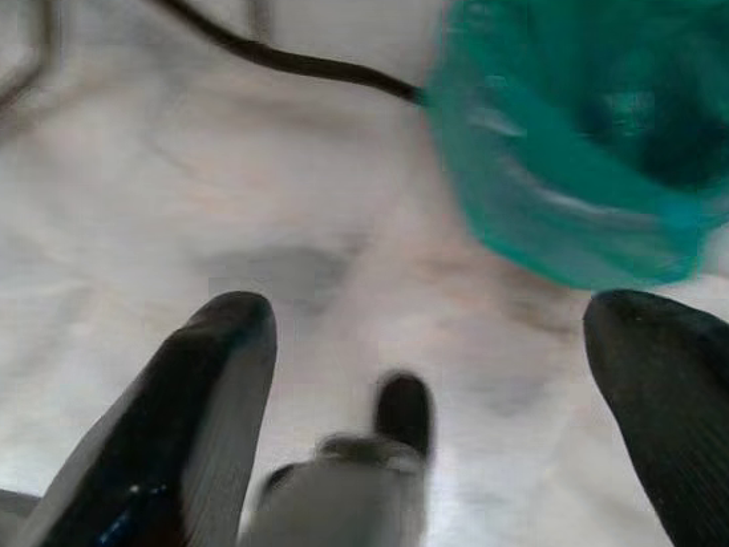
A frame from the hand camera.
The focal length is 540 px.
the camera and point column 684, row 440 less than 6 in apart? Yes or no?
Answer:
yes
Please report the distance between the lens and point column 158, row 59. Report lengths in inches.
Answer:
30.7
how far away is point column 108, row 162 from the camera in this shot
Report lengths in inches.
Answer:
29.9
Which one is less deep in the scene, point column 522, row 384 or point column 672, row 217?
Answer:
point column 672, row 217
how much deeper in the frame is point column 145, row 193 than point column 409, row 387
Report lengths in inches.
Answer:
4.7
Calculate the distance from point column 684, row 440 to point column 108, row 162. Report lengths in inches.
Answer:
32.3
